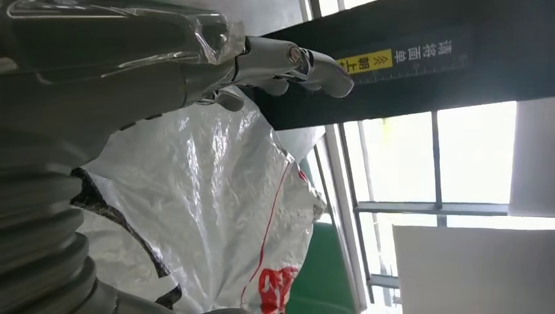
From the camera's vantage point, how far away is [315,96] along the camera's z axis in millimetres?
400
